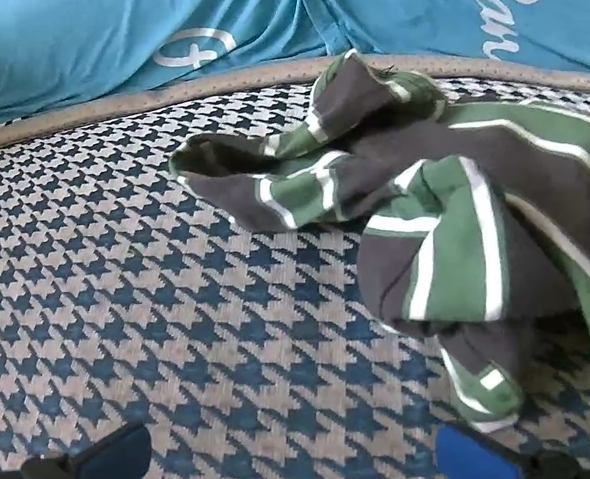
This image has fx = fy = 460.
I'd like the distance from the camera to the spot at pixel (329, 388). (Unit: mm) 166 millimeters.
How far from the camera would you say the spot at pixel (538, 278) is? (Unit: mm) 125 millimeters.
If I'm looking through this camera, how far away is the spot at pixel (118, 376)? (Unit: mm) 180 millimeters.
